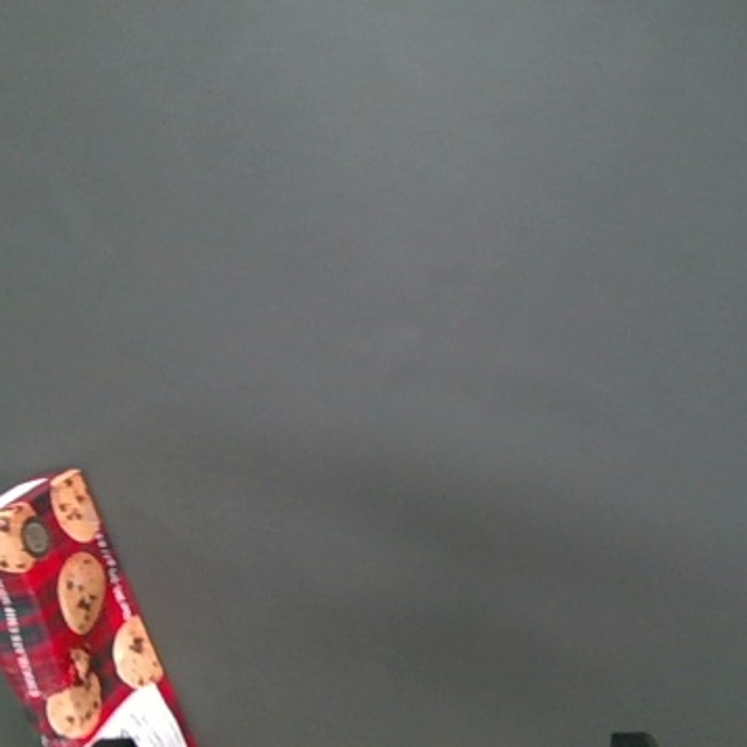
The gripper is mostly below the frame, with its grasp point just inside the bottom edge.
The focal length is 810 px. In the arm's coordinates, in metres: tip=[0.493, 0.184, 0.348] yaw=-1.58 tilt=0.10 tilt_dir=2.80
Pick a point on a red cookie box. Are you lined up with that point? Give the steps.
Red cookie box: at (71, 639)
Going straight down, the gripper lands at: (423, 422)
Gap right in the image ≈ -0.208 m
Gap up in the image ≈ -0.120 m
Image right, in the arm's axes = (cos(yaw), sin(yaw)) = (cos(-1.58), sin(-1.58)) = (-0.009, -1.000)
Image up, in the arm's axes = (-sin(yaw), cos(yaw)) = (1.000, -0.009)
Move = gap right × image right + gap up × image up = -0.208 × (-0.009, -1.000) + (-0.120) × (1.000, -0.009) = (-0.118, 0.209) m
New position = tip + move = (0.493, 0.184) + (-0.118, 0.209) = (0.375, 0.393) m
Length of the move = √((-0.118)² + 0.209²) = 0.240 m
Lined up (within 0.02 m)? 0.240 ≥ 0.02, so no
